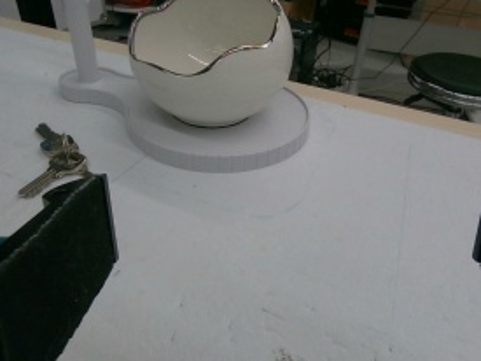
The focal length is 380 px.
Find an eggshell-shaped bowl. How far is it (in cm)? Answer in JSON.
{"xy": [210, 41], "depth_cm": 35.6}
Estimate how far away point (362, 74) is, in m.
1.879
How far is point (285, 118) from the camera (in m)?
0.342
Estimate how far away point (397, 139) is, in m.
0.355
